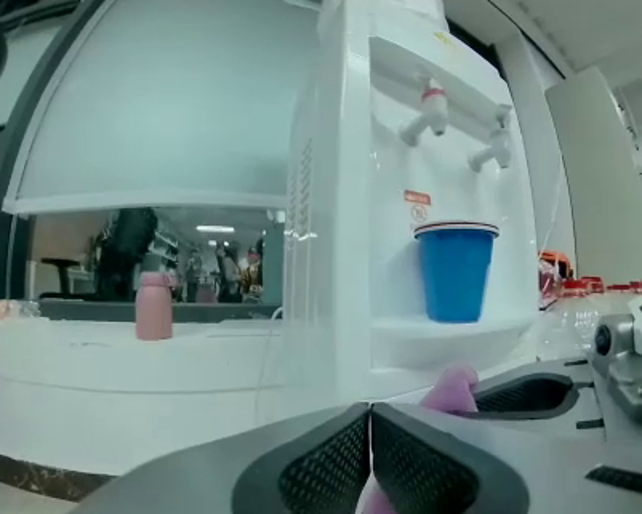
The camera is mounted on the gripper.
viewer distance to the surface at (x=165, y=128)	77 cm
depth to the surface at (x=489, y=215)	26 cm
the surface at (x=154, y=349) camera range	40 cm
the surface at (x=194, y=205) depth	78 cm
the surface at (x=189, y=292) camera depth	81 cm
